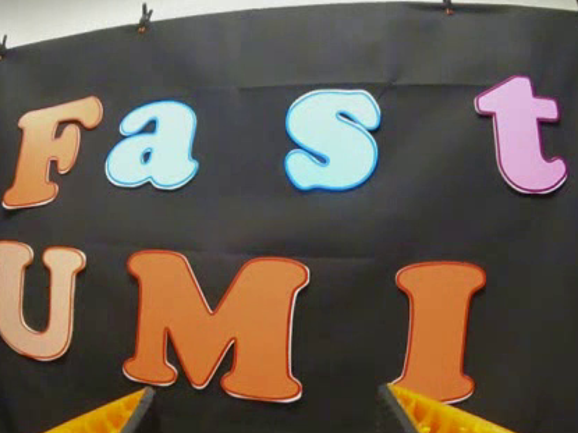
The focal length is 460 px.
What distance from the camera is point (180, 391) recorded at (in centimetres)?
65.8

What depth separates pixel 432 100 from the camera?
0.738 m

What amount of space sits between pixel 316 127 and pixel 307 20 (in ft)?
1.032

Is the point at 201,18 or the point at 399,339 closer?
the point at 399,339

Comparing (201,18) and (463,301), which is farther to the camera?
(201,18)

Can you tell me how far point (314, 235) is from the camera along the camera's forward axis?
2.232 feet

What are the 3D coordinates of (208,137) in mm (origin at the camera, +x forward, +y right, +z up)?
(764, -142, 159)

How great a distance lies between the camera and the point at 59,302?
69.8 centimetres

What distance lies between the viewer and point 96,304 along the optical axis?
0.691m

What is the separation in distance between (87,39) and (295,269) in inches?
31.93

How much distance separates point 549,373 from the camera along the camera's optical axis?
588mm

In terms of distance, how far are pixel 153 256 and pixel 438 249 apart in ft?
1.483

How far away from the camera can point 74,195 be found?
760 millimetres

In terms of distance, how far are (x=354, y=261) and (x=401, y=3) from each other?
2.135 ft

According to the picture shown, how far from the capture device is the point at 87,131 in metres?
0.809

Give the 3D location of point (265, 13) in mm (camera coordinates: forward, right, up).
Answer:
(874, -47, 501)

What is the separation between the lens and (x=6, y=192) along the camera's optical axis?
30.86 inches

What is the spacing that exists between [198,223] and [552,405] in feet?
2.273

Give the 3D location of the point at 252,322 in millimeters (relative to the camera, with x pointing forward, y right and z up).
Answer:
(655, -53, -183)

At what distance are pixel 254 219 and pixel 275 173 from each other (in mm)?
94
